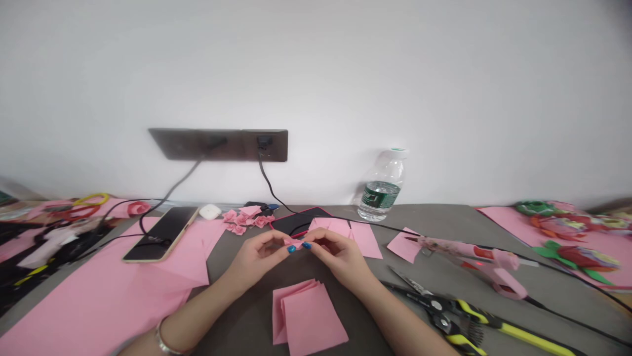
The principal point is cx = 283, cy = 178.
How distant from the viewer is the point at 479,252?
0.227 meters

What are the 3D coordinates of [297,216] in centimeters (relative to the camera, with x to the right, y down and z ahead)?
(4.4, 15.4, 47.0)

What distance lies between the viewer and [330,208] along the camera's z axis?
415 mm

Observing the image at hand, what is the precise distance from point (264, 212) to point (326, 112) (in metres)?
1.216

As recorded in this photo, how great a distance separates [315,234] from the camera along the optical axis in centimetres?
24.8

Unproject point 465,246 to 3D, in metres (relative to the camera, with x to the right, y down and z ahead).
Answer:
(0.281, 0.138, 0.236)

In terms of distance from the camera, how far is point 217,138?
0.935 feet

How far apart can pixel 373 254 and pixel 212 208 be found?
0.368m

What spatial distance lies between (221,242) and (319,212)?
0.855 feet

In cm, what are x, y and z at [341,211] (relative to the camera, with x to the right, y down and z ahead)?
(15.3, 11.5, 40.4)

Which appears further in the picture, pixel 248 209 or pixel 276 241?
pixel 248 209

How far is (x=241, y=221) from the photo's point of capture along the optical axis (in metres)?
0.366

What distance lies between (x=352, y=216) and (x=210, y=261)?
0.334 m

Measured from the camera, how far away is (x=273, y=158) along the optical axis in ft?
1.029

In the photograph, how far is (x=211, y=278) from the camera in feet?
0.844

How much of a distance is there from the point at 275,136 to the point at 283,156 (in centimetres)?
5.2

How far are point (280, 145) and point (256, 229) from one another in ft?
0.831

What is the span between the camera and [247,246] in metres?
0.240

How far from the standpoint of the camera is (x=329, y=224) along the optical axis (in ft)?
1.135
